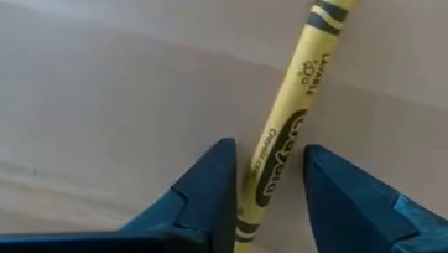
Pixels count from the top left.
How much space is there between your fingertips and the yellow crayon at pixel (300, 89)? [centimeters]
roughly 2.1 centimeters

